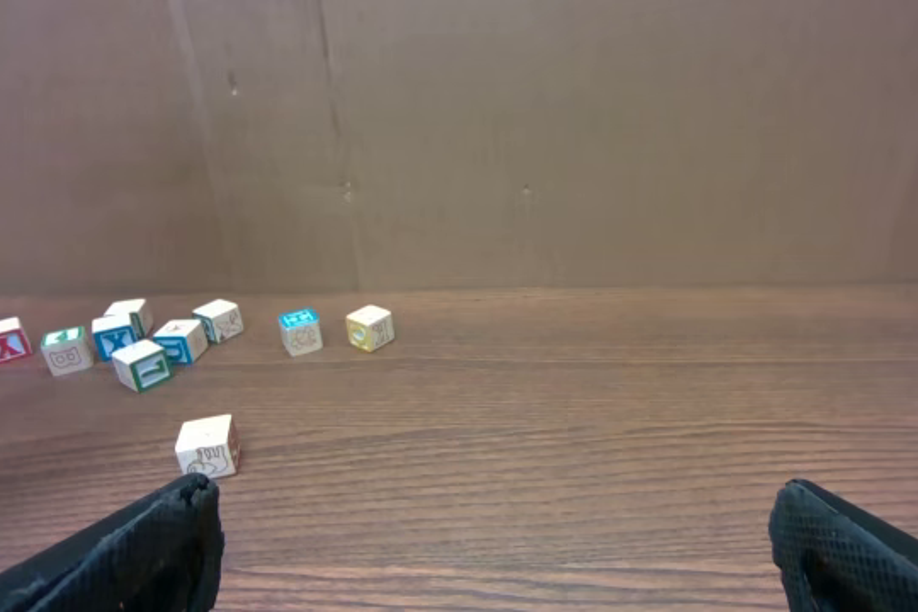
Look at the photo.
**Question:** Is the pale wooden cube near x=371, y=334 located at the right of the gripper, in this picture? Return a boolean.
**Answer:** false

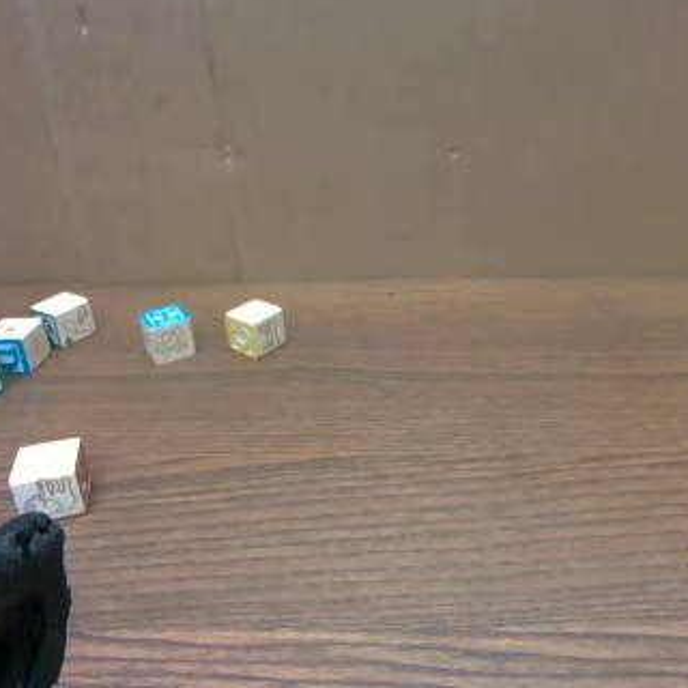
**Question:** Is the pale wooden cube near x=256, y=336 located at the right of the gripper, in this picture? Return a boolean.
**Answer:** false

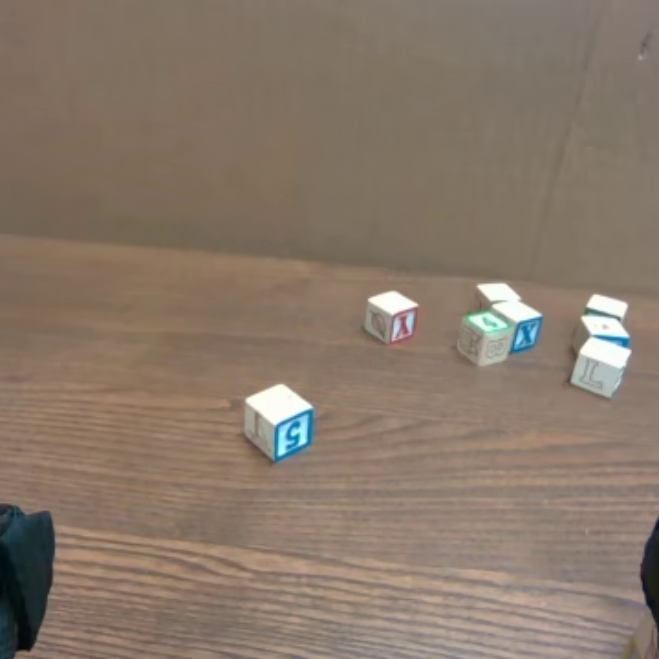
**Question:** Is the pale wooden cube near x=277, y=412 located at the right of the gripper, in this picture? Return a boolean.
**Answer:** false

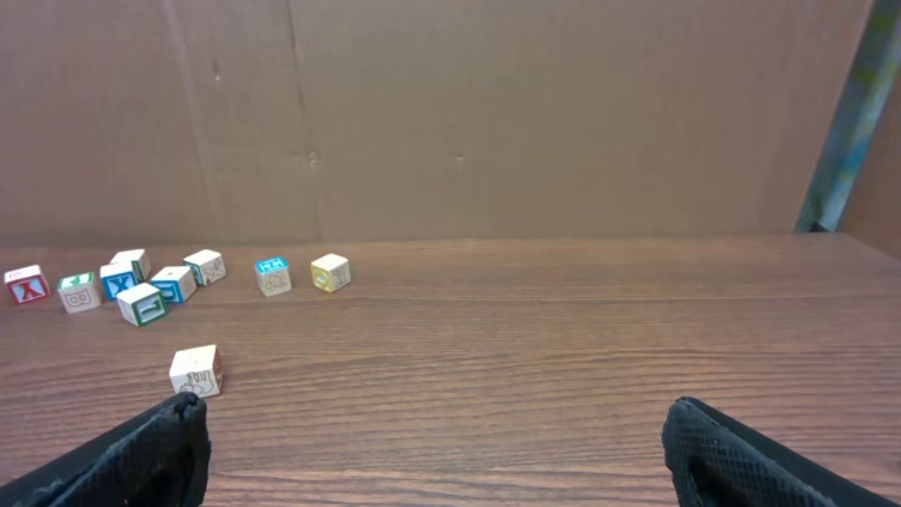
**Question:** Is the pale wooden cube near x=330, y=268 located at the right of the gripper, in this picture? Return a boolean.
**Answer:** false

